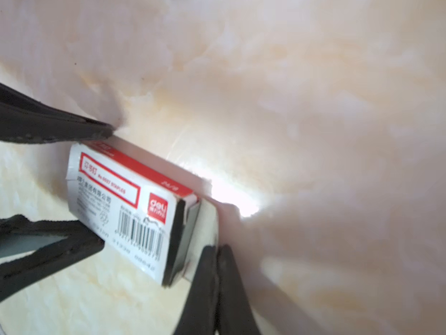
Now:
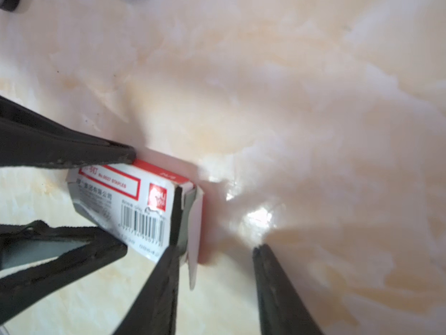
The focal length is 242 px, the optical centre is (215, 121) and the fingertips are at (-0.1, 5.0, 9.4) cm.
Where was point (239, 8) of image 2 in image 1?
[312, 22]
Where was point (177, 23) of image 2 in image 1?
[228, 29]
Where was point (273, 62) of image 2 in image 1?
[353, 94]
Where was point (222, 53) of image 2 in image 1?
[283, 73]
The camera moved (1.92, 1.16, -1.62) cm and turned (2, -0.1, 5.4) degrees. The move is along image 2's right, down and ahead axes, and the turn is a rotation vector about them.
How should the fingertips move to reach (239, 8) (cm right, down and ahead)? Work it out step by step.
Match in image 1: (312, 22)
Lens distortion: small
Corrected for the turn = (312, 22) rotated by (-2, 0.1, -5.4) degrees = (302, 23)
Disparity in x = 302 - 239 = 63 px
Pixels from centre = 302 - 215 = 87 px
Depth = (focal length * move right - pixels from centre * move ahead) / disparity = (242 * 1.92 - 87 * (-1.62)) / 63 = (464.64 - (-140.94)) / 63 = 605.58 / 63 = 9.6 cm
Right of the camera ≈ 0.9 cm
Down from the camera ≈ -4.2 cm
Offset = (right, down, depth) - fingertips = (0.9, -4.2, 9.6) - (-0.1, 5.0, 9.4) = (1.0, -9.2, 0.2) cm
If I closed now, would that point be between the fingertips? no
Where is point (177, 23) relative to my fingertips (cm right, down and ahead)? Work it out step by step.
Match in image 1: (228, 29)
Lens distortion: small
Corrected for the turn = (228, 29) rotated by (-2, 0.1, -5.4) degrees = (220, 38)
Disparity in x = 220 - 177 = 43 px
Pixels from centre = 220 - 215 = 5 px
Depth = (focal length * move right - pixels from centre * move ahead) / disparity = (242 * 1.92 - 5 * (-1.62)) / 43 = (464.64 - (-8.1)) / 43 = 472.74 / 43 = 11.0 cm
Right of the camera ≈ -1.7 cm
Down from the camera ≈ -4.2 cm
Offset = (right, down, depth) - fingertips = (-1.7, -4.2, 11.0) - (-0.1, 5.0, 9.4) = (-1.6, -9.2, 1.6) cm
If I closed now, would that point be between the fingertips? no
